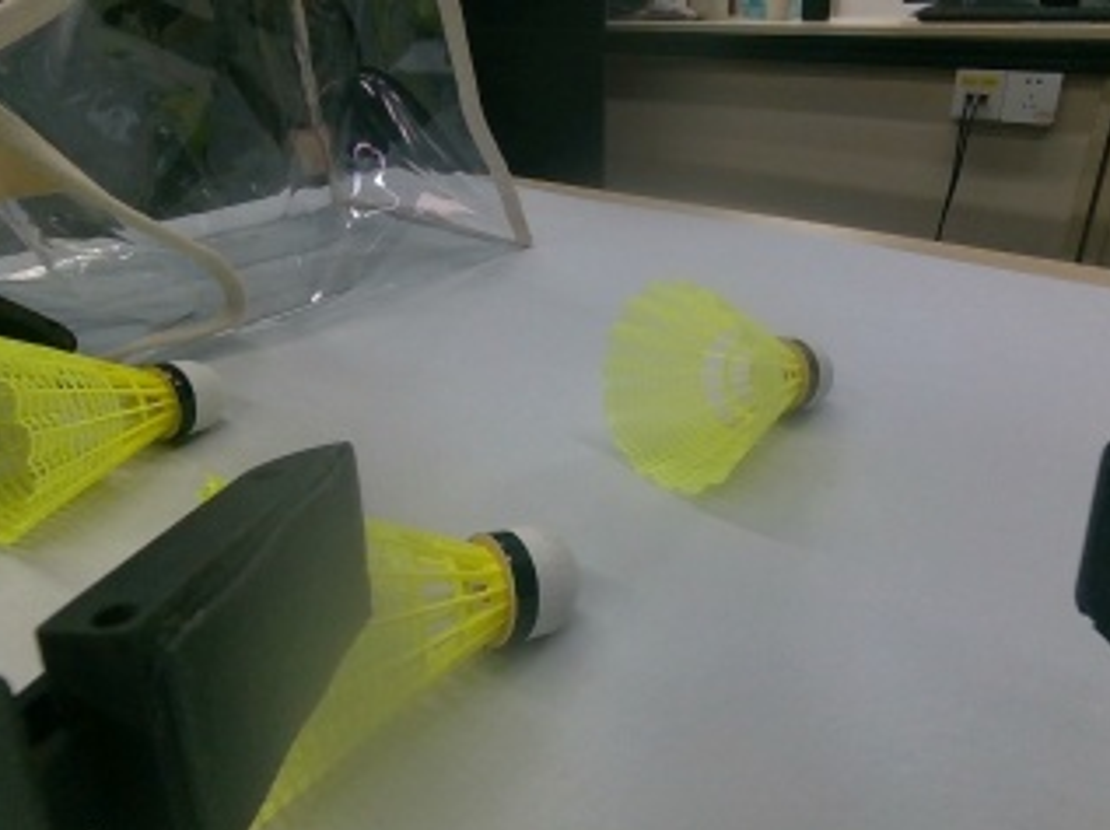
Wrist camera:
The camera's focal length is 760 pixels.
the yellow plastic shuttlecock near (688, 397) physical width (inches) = 2.3
